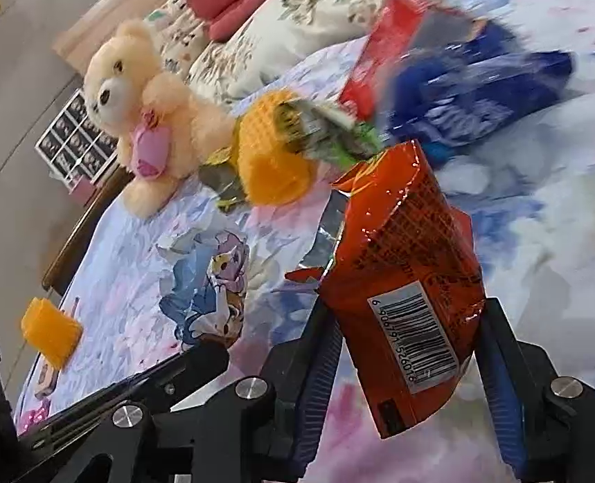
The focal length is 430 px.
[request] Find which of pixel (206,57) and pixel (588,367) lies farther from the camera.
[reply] pixel (206,57)
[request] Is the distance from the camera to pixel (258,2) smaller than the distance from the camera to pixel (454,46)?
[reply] no
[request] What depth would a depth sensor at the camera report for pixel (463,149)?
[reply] 7 inches
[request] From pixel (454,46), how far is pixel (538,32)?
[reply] 4 inches
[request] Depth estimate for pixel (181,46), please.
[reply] 47 inches
